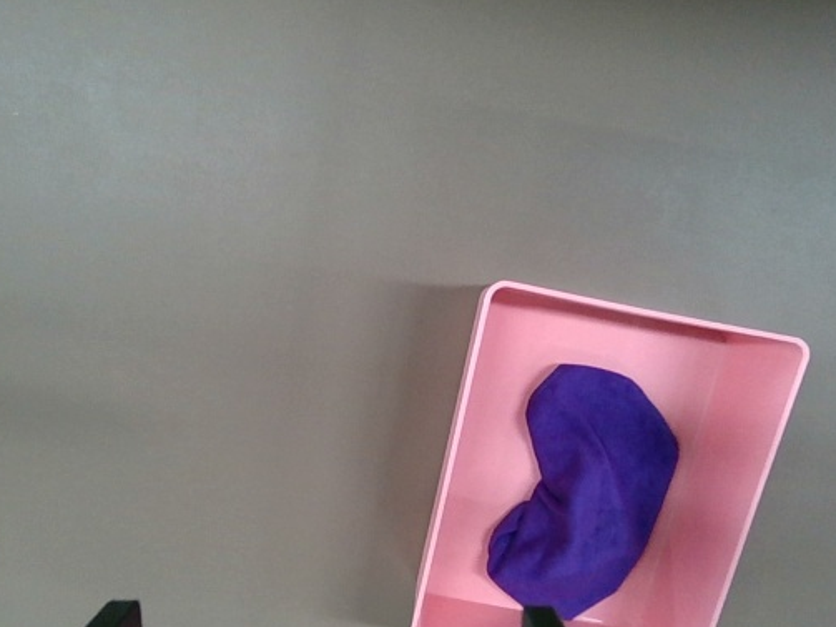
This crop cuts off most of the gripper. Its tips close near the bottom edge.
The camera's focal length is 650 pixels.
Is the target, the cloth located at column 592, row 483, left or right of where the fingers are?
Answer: right
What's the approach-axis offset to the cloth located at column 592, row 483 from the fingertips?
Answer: roughly 39.5 cm
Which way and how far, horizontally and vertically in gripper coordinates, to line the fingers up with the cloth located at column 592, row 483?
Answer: right 20.1 cm, down 7.3 cm
